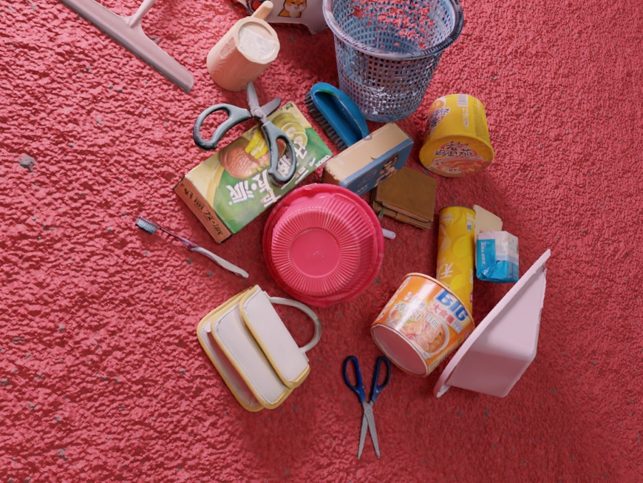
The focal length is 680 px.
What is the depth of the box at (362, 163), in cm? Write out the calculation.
Edge pixels: (323, 182), (403, 131)
True span across the view ≈ 15.9 cm
Span in pixels = √((403 - 323)² + (182 - 131)²) = 95 px
Distance = focal length × true span / span in pixels = 680 × 15.9 / 95 = 113.8 cm
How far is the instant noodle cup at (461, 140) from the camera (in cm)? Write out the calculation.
Edge pixels: (456, 93), (456, 177)
True span across the view ≈ 15.8 cm
Span in pixels = 177 - 93 = 84 px
Distance = focal length × true span / span in pixels = 680 × 15.8 / 84 = 127.9 cm
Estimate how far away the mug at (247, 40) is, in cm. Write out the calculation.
Edge pixels: (273, 6), (208, 72)
True span across the view ≈ 14.7 cm
Span in pixels = √((273 - 208)² + (72 - 6)²) = 93 px
Distance = focal length × true span / span in pixels = 680 × 14.7 / 93 = 107.5 cm
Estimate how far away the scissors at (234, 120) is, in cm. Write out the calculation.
Edge pixels: (196, 120), (296, 168)
True span across the view ≈ 16.7 cm
Span in pixels = √((296 - 196)² + (168 - 120)²) = 111 px
Distance = focal length × true span / span in pixels = 680 × 16.7 / 111 = 102.3 cm
